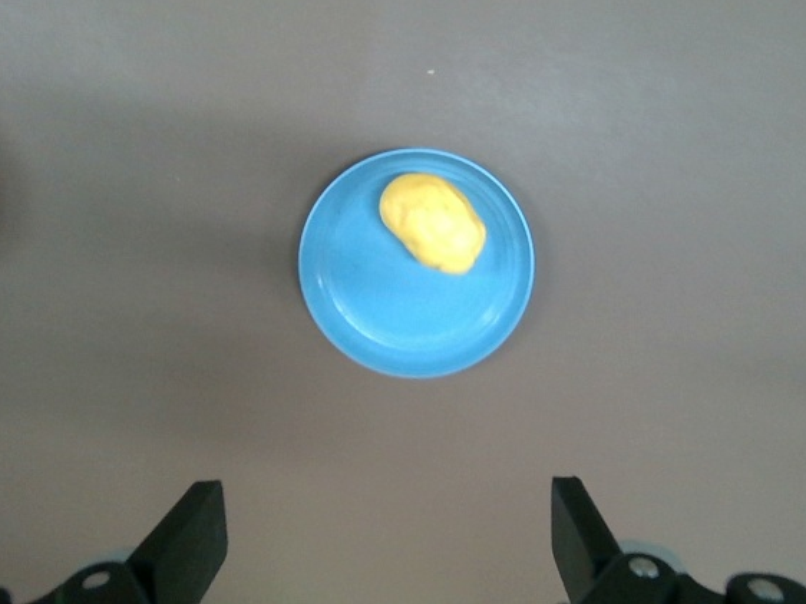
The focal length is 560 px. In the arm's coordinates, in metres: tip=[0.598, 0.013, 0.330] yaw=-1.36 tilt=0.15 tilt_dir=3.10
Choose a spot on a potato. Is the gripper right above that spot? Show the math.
Potato: pixel (430, 223)
Where the gripper would land: (422, 266)
Offset right in the image ≈ 0.008 m
Offset up in the image ≈ 0.036 m
Image right, in the arm's axes = (cos(yaw), sin(yaw)) = (cos(-1.36), sin(-1.36)) = (0.209, -0.978)
Image up, in the arm's axes = (-sin(yaw), cos(yaw)) = (0.978, 0.209)
Move = offset right × image right + offset up × image up = 0.008 × (0.209, -0.978) + 0.036 × (0.978, 0.209) = (0.037, 0.000) m
Target = tip + move = (0.598, 0.013) + (0.037, 0.000) = (0.635, 0.013) m
Length of the move = √(0.037² + 0.000²) = 0.037 m
Lined up (within 0.02 m)? 0.037 ≥ 0.02, so no
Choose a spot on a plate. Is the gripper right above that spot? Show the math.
Plate: pixel (408, 320)
Where the gripper would land: (422, 266)
Offset right in the image ≈ -0.014 m
Offset up in the image ≈ -0.056 m
Image right, in the arm's axes = (cos(yaw), sin(yaw)) = (cos(-1.36), sin(-1.36)) = (0.209, -0.978)
Image up, in the arm's axes = (-sin(yaw), cos(yaw)) = (0.978, 0.209)
Move = offset right × image right + offset up × image up = -0.014 × (0.209, -0.978) + (-0.056) × (0.978, 0.209) = (-0.058, 0.002) m
Target = tip + move = (0.598, 0.013) + (-0.058, 0.002) = (0.540, 0.015) m
Length of the move = √((-0.058)² + 0.002²) = 0.058 m
Lined up (within 0.02 m)? 0.058 ≥ 0.02, so no
